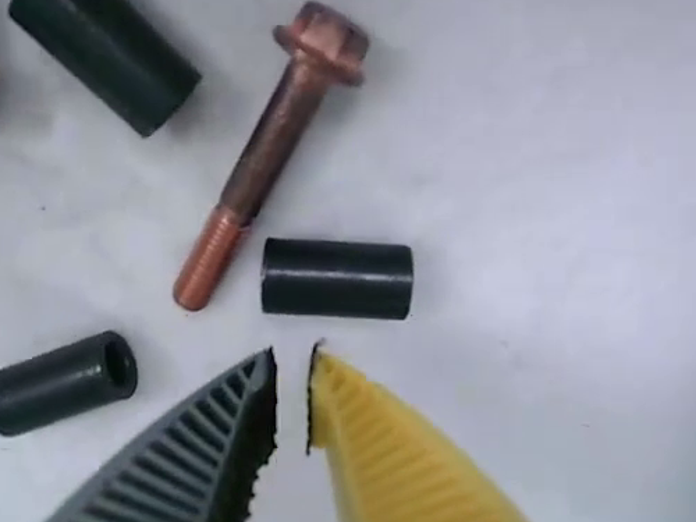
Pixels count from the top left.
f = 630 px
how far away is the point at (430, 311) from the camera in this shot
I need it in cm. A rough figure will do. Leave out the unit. 17
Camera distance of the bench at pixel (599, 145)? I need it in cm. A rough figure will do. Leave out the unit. 15
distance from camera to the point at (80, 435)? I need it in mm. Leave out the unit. 186
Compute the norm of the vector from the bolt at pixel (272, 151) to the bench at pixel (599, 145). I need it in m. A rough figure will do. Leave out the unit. 0.08
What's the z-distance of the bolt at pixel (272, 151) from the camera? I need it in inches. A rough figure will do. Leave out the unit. 6
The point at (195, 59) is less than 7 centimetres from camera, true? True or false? False
